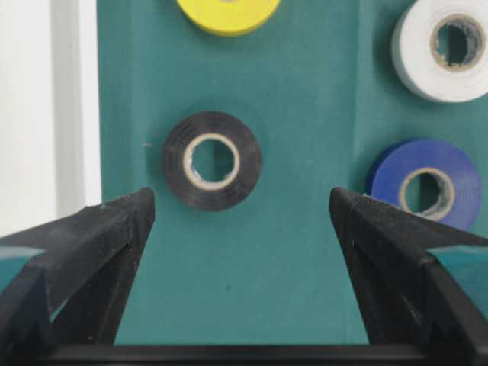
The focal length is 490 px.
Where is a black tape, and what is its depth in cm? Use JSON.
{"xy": [248, 162], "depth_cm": 32.2}
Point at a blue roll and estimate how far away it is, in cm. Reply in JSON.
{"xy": [457, 164], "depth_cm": 32.4}
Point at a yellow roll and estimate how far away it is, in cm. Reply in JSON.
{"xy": [229, 20], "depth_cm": 31.2}
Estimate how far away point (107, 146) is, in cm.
33.7
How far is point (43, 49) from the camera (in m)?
0.328
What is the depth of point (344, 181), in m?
0.343
